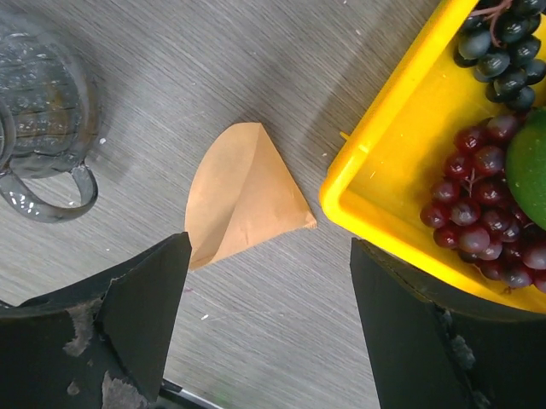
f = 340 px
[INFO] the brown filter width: 9.1 cm
